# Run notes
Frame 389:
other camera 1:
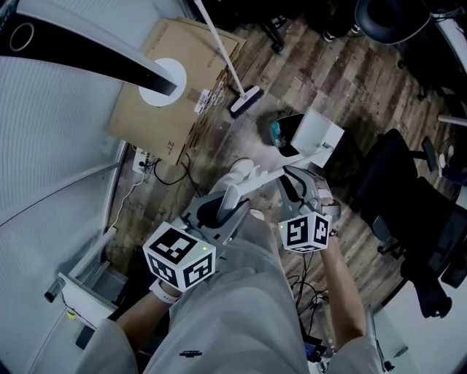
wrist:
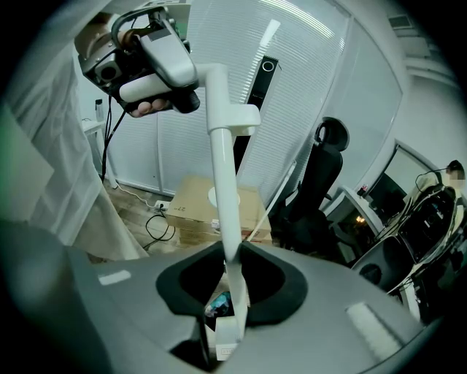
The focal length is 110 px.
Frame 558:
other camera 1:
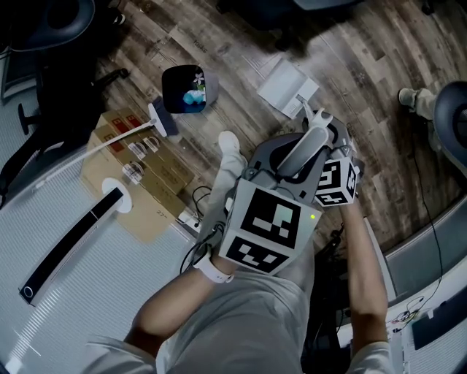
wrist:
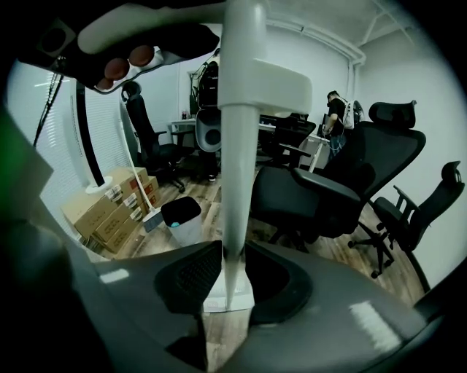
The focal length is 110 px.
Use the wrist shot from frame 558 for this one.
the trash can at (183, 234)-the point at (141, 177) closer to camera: The trash can at (183, 234)
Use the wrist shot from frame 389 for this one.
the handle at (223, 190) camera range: 3.8in
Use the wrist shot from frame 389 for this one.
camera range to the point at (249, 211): 31.6in
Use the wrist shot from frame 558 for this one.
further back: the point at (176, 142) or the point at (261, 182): The point at (176, 142)
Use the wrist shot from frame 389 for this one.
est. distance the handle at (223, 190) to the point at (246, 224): 26.0in
